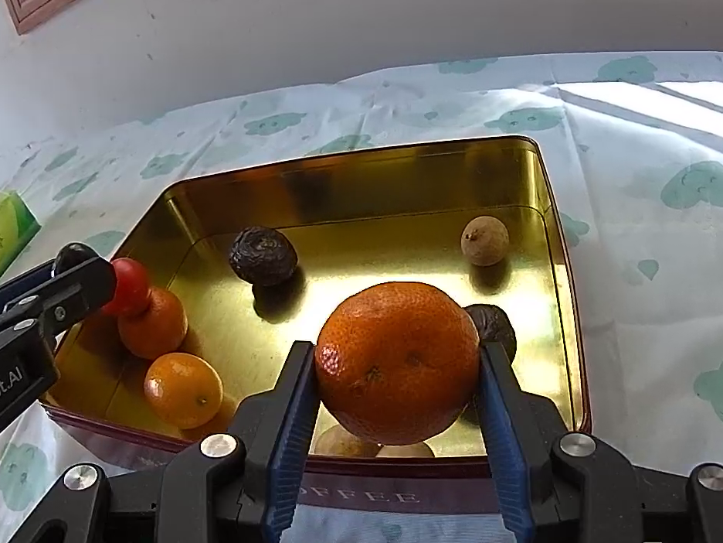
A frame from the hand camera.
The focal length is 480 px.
If a cloth were dragged sideways across the view toward the left, which would be the final one it met, the large orange at pixel (397,348) or the wrinkled dark fruit at pixel (259,257)?
A: the large orange B: the wrinkled dark fruit
Answer: B
With x counting up from the image's left edge, would assigning the wrinkled dark fruit at pixel (259,257)'s x to the large orange at pixel (397,348) by mistake give an x that is too large or too small?
A: too small B: too large
Answer: A
